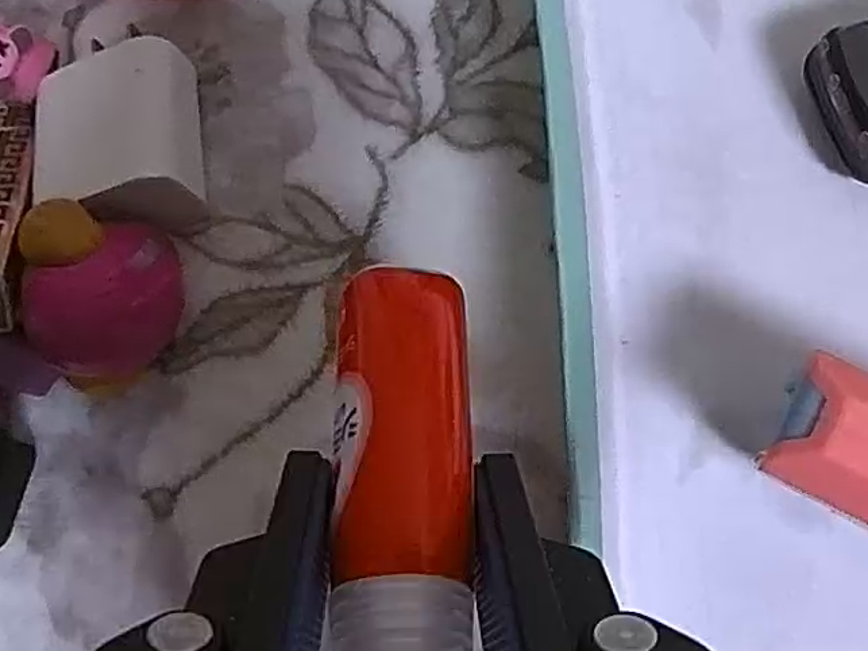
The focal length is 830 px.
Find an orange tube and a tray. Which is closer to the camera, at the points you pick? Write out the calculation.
Orange tube: pixel (400, 453), depth ≈ 10.4 cm
Tray: pixel (695, 207), depth ≈ 16.4 cm
Compare the depths: 10.4 < 16.4
Answer: orange tube
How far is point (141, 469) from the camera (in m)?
0.188
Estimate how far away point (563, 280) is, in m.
0.145
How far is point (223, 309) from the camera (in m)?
0.193
